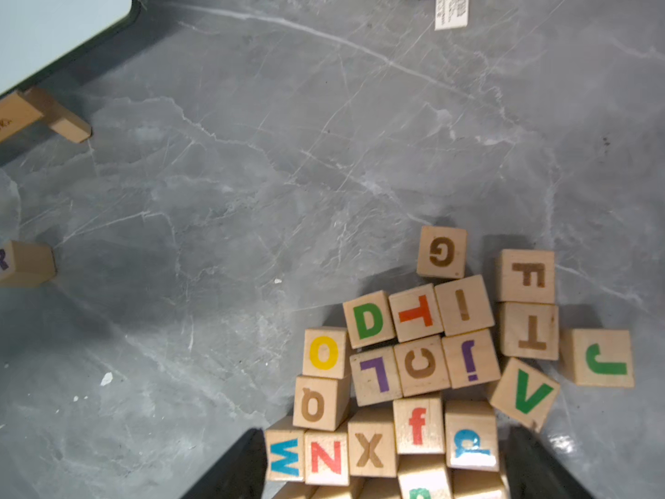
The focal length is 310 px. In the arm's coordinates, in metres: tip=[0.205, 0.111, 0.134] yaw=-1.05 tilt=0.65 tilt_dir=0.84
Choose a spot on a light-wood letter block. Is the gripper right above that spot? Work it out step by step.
Light-wood letter block: at (597, 351)
Where the gripper would land: (410, 385)
Error right in the image: about 0.102 m
Error up in the image: about 0.022 m
Image right, in the arm's axes = (cos(yaw), sin(yaw)) = (cos(-1.05), sin(-1.05)) = (0.498, -0.867)
Image up, in the arm's axes = (-sin(yaw), cos(yaw)) = (0.867, 0.498)
Move = error right * image right + error up * image up = 0.102 * (0.498, -0.867) + 0.022 * (0.867, 0.498) = (0.070, -0.077) m
Target = tip + move = (0.205, 0.111) + (0.070, -0.077) = (0.275, 0.034) m
Distance to move = sqrt(0.070^2 + (-0.077)^2) = 0.104 m
Lined up (within 0.02 m)? 0.104 >= 0.02, so no
